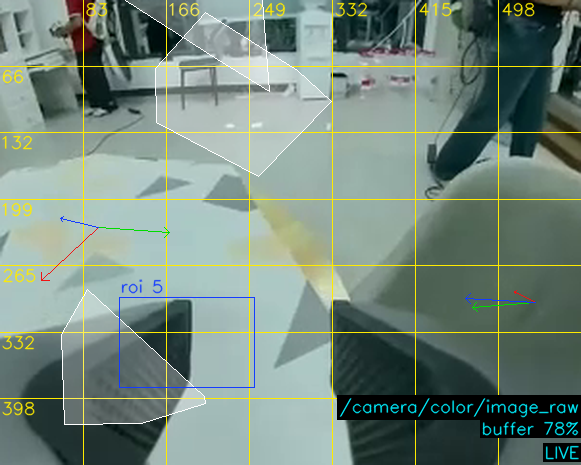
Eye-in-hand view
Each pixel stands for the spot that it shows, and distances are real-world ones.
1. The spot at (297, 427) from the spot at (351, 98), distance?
2.95 m
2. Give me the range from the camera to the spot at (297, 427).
0.18 m
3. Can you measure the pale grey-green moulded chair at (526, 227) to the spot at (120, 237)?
0.48 m
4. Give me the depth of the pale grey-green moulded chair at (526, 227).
0.32 m
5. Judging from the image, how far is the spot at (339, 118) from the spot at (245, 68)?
1.24 m
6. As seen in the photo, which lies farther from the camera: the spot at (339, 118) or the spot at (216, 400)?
The spot at (339, 118)
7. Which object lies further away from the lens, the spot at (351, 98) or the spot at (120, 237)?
The spot at (351, 98)
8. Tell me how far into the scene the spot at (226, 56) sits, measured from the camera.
2.64 m
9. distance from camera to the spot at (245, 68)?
2.72 m
